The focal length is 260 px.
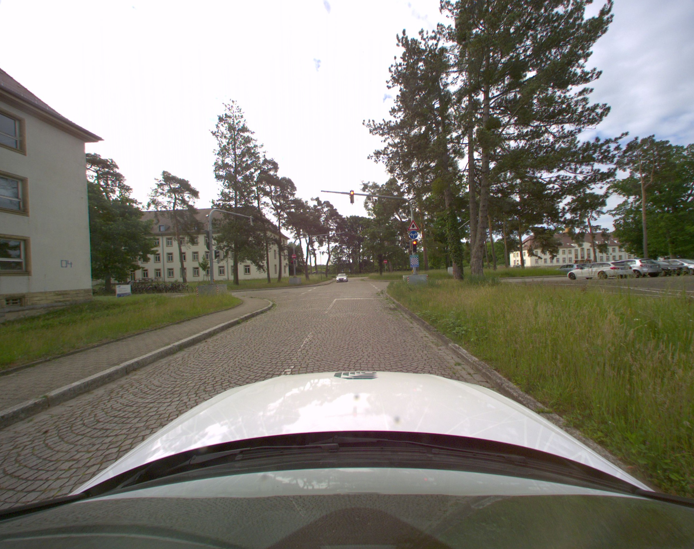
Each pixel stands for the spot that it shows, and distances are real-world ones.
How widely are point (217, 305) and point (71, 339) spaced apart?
20.2ft

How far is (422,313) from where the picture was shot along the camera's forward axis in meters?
8.10

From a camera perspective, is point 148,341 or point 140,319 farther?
point 140,319

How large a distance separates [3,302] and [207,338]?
16.4 meters

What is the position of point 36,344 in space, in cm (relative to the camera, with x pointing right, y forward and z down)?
(-633, 520, 142)

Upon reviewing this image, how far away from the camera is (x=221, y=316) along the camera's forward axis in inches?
384

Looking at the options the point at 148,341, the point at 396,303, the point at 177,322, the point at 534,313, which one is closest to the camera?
the point at 534,313

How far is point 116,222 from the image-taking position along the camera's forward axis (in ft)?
97.0

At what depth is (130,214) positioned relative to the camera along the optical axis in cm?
3198

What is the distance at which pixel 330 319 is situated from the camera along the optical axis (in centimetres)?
823

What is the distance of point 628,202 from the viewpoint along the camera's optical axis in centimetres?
6515

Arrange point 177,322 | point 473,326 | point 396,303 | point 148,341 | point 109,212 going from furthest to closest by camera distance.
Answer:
point 109,212, point 396,303, point 177,322, point 148,341, point 473,326

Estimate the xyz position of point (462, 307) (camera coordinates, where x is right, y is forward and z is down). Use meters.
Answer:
(2.66, 6.23, 0.82)

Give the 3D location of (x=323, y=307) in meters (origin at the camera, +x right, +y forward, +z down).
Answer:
(-1.23, 11.32, 1.50)

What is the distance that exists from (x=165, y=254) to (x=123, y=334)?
64113 millimetres

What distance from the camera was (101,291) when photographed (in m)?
30.4

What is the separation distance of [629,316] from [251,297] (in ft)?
65.2

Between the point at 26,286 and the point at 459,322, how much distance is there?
2324cm

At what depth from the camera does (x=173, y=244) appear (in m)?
59.0

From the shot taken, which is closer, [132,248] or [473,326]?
[473,326]

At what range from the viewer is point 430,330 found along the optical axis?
6643mm

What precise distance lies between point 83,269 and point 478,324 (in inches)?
990

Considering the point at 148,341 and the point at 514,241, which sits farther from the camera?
the point at 514,241
